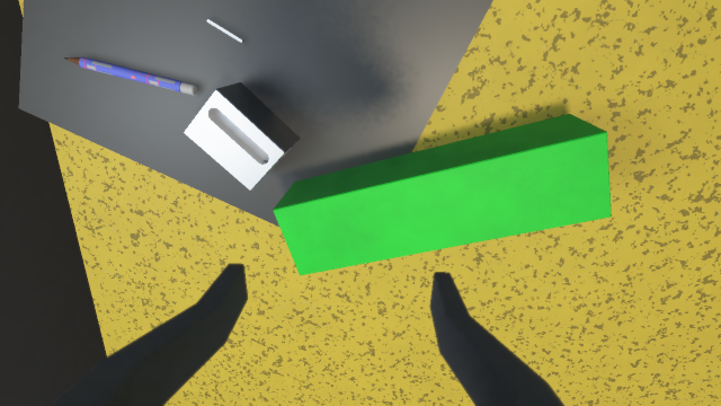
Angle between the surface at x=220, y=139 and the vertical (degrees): 89
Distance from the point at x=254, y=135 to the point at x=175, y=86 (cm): 9.7
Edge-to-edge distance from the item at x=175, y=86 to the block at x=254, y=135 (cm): 2.3
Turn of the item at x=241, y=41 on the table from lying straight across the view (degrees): 30
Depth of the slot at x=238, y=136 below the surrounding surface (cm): 1.0
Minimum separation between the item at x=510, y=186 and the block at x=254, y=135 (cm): 2.3
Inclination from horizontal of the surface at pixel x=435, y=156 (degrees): 90
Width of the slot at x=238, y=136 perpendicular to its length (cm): 1.2
